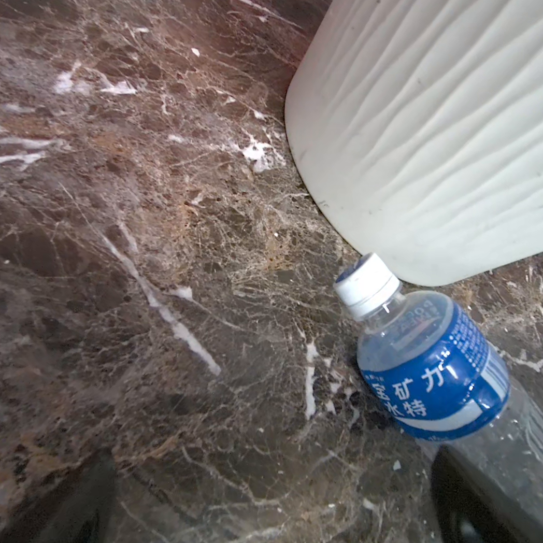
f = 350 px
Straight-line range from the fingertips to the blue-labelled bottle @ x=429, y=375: 10cm.
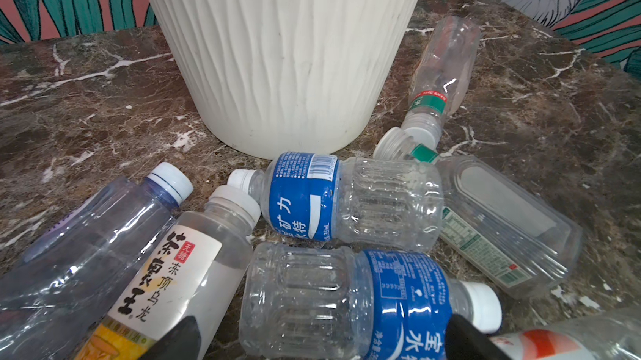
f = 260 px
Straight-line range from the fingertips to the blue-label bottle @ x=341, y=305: 5cm.
